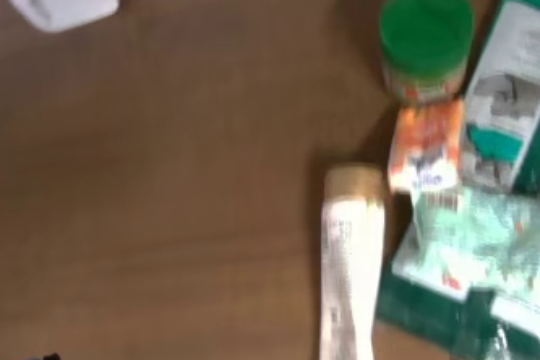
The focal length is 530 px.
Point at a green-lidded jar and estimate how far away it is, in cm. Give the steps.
Position in the image: (425, 15)
Edge pixels: (381, 42), (471, 42)
Size in the image = 471 - 381 = 90 px
True size ≈ 6.2 cm
Depth = focal length * true size / size in the image = 530 * 6.2 / 90 = 36.5 cm
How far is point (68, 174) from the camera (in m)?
0.497
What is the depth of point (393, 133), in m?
0.449
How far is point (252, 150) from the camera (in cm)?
46.8
